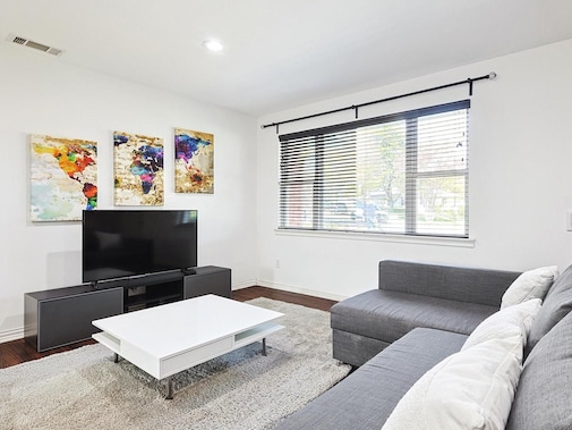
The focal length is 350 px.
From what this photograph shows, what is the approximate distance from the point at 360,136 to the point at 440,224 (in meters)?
1.34

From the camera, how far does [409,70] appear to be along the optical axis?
330 centimetres

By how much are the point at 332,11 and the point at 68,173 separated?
9.07 ft

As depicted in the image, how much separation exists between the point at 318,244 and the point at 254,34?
8.31ft

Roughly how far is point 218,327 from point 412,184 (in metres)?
2.37

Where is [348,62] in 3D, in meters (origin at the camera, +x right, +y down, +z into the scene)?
(0.57, -1.39, 3.16)

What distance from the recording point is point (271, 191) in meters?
5.00

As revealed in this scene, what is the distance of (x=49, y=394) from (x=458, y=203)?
3425 mm

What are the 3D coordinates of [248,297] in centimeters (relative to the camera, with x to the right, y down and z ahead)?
(-45, 102, 444)

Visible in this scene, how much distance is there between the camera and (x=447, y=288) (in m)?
2.58

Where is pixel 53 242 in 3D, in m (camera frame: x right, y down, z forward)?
(-2.11, 0.25, 3.44)

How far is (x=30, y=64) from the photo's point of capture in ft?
10.8

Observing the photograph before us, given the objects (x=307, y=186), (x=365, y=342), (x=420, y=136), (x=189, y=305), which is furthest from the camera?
(x=307, y=186)

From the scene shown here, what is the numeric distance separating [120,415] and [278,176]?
3417 millimetres

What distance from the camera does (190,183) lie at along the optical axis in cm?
437

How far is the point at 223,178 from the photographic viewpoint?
4.75 m

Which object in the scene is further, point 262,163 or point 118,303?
point 262,163

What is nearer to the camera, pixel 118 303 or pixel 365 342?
pixel 365 342

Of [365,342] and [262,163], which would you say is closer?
[365,342]

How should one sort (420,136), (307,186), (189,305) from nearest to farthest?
(189,305) → (420,136) → (307,186)

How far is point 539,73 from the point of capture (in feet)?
8.97

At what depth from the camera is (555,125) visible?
8.78 ft

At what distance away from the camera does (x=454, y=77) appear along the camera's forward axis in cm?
321
